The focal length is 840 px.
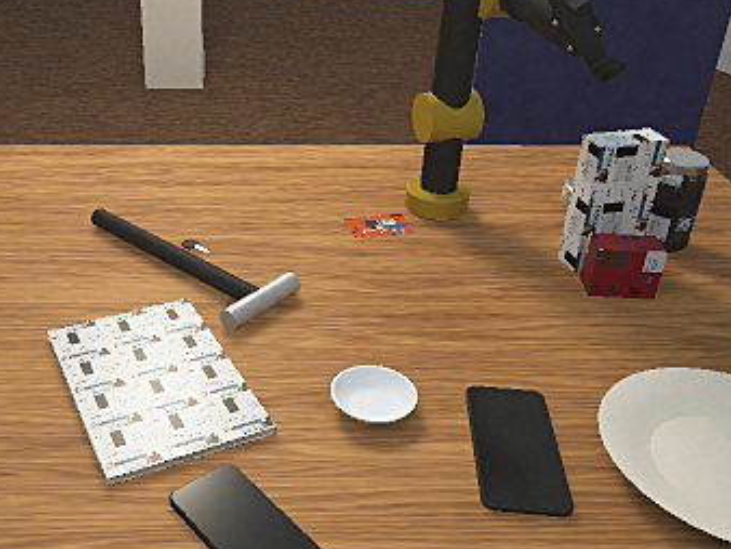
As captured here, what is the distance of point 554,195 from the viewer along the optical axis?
1.30 m

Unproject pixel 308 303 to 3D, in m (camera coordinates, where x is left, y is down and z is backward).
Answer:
(0.070, 0.034, -0.995)

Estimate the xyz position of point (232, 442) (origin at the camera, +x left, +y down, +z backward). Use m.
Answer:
(0.125, 0.156, -0.780)

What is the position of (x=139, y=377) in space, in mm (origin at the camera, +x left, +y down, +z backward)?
(231, 105, -839)

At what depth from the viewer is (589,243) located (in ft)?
3.48

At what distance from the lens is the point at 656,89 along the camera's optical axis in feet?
6.99

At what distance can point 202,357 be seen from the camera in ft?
2.87

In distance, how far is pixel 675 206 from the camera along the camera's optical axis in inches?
44.34

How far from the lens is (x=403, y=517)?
0.73 meters

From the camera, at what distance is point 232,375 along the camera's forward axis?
2.807 ft

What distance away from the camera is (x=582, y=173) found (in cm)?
105.6

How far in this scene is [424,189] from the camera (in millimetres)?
1199
